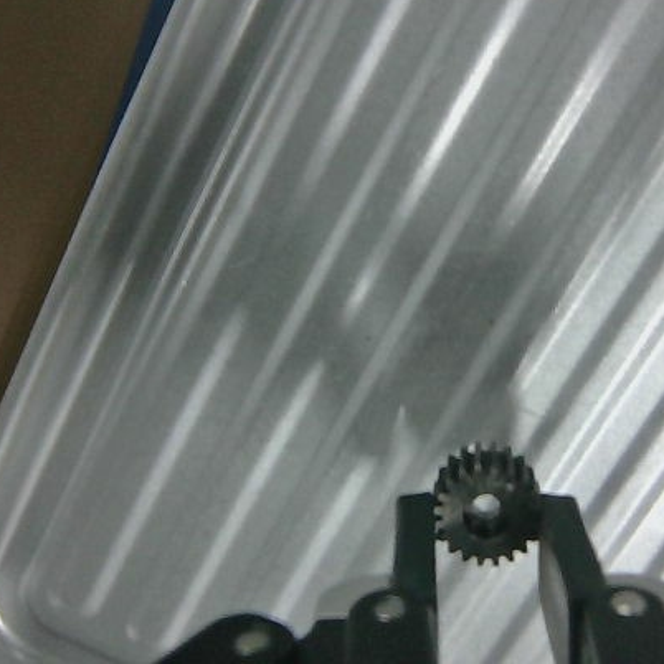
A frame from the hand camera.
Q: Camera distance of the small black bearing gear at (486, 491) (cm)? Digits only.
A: 14.4
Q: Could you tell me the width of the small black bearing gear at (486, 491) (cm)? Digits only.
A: 1.9
